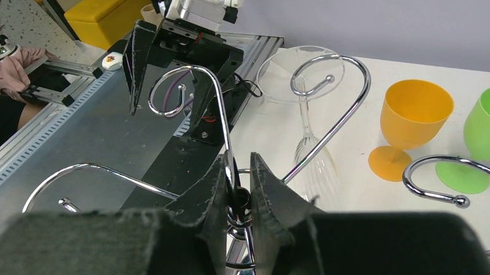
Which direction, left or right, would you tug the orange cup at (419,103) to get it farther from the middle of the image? right
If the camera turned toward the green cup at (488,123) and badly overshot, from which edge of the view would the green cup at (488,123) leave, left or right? left
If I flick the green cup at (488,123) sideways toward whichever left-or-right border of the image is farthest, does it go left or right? left
